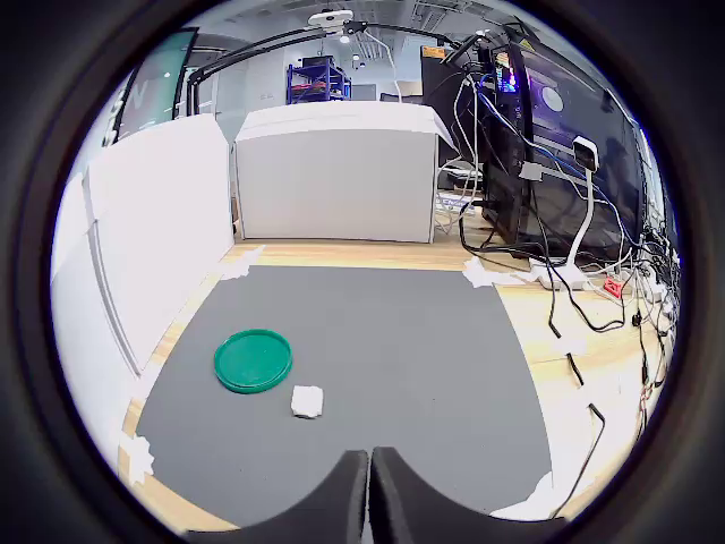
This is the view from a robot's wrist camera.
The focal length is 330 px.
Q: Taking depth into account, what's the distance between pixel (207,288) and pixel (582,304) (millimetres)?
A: 556 millimetres
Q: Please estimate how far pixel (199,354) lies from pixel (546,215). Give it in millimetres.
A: 547 millimetres
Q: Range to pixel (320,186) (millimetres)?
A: 491 millimetres
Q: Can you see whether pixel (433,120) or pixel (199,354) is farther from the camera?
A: Pixel (433,120)
